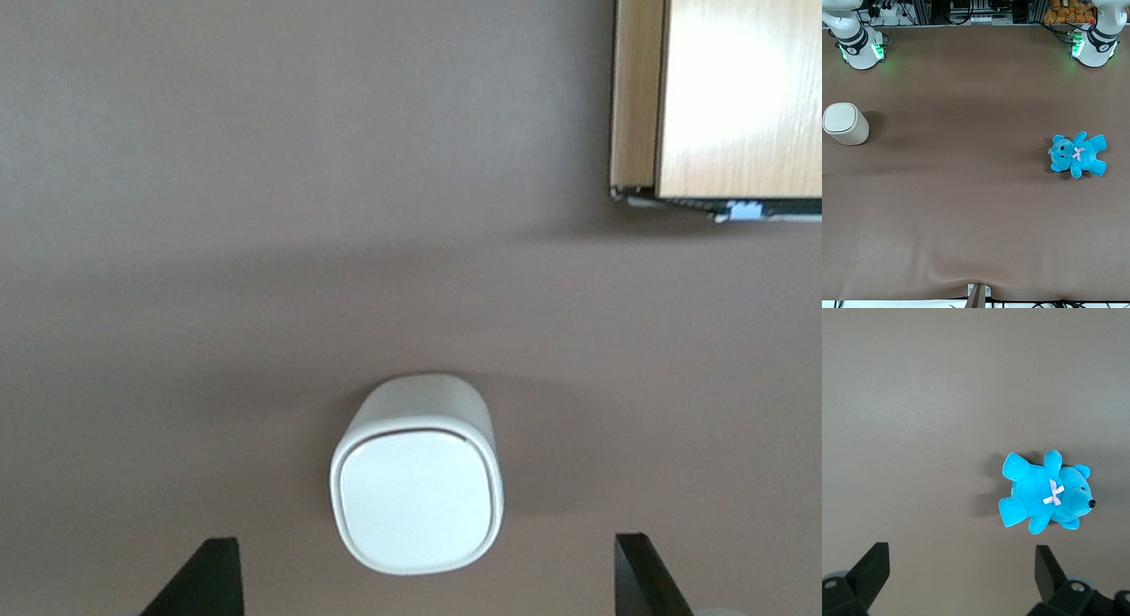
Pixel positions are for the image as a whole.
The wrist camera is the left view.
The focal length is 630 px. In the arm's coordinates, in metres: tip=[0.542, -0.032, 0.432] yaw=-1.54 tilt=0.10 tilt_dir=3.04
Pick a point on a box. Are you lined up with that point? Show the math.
Box: at (778, 58)
Where the gripper would land: (470, 263)
Error right in the image ~ 0.206 m
Error up in the image ~ 0.153 m
Image right, in the arm's axes = (cos(yaw), sin(yaw)) = (cos(-1.54), sin(-1.54)) = (0.031, -1.000)
Image up, in the arm's axes = (-sin(yaw), cos(yaw)) = (1.000, 0.031)
Move = error right * image right + error up * image up = 0.206 * (0.031, -1.000) + 0.153 * (1.000, 0.031) = (0.159, -0.201) m
Goal = tip + move = (0.542, -0.032) + (0.159, -0.201) = (0.701, -0.233) m
Length of the move = sqrt(0.159**2 + (-0.201)**2) = 0.256 m
Lined up (within 0.02 m)? 0.256 >= 0.02, so no
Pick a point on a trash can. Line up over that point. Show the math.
Trash can: at (416, 475)
Where the gripper would land: (470, 263)
Error right in the image ~ -0.042 m
Error up in the image ~ -0.145 m
Image right, in the arm's axes = (cos(yaw), sin(yaw)) = (cos(-1.54), sin(-1.54)) = (0.031, -1.000)
Image up, in the arm's axes = (-sin(yaw), cos(yaw)) = (1.000, 0.031)
Move = error right * image right + error up * image up = -0.042 * (0.031, -1.000) + (-0.145) * (1.000, 0.031) = (-0.146, 0.038) m
Goal = tip + move = (0.542, -0.032) + (-0.146, 0.038) = (0.396, 0.006) m
Length of the move = sqrt((-0.146)**2 + 0.038**2) = 0.151 m
Already lined up (within 0.02 m)? 0.151 >= 0.02, so no
